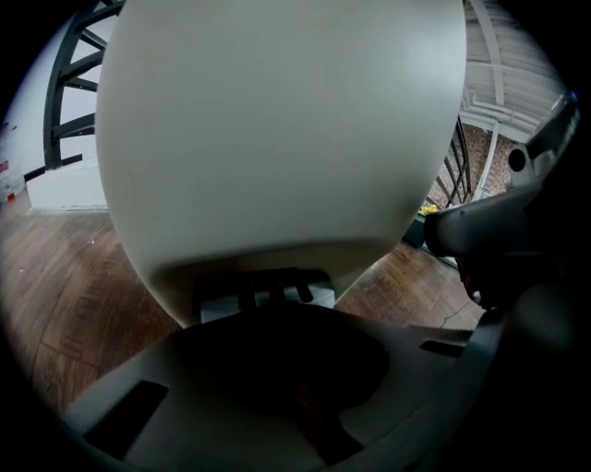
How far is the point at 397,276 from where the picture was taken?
0.290m

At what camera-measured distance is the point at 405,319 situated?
0.183 metres

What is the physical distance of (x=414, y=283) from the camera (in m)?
0.277

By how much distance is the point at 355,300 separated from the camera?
20.5 cm

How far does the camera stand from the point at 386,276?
28.0 cm

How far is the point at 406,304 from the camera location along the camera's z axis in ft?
0.696

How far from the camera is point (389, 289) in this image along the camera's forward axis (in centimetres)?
24.2

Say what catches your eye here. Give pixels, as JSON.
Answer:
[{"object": "dark pedal", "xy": [263, 290]}]
